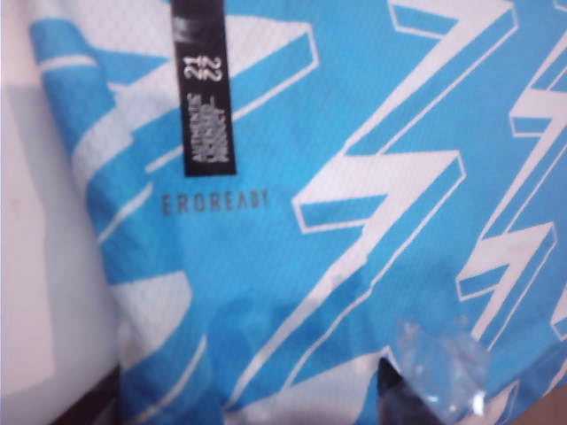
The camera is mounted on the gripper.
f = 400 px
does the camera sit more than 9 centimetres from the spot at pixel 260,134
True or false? true
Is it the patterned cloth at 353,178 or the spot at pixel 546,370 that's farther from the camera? spot at pixel 546,370
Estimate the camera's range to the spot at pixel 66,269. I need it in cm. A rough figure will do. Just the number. 10
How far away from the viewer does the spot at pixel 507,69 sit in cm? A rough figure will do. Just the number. 19
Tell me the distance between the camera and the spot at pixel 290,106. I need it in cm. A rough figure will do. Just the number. 13
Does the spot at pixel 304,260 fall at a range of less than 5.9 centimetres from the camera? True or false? false
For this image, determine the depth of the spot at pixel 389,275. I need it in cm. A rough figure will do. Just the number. 15
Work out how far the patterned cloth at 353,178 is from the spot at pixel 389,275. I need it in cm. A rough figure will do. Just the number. 4
